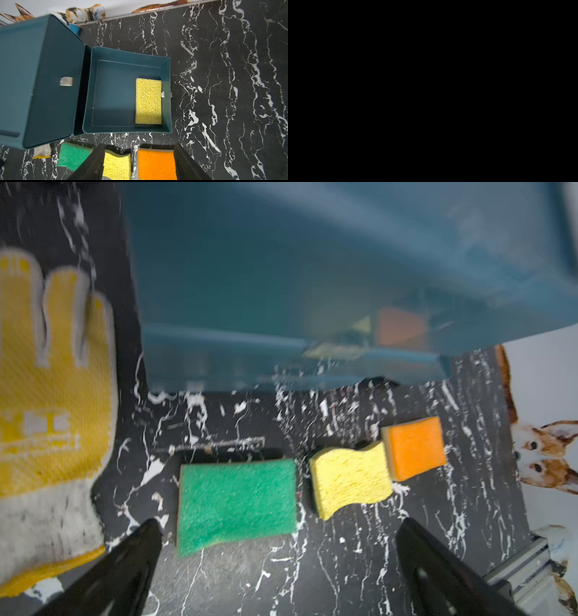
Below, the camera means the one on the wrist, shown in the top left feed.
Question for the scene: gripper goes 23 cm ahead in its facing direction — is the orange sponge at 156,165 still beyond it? no
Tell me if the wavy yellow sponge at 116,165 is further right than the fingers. no
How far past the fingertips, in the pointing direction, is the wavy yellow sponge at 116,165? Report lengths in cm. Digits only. 11.0
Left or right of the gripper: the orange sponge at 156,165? right
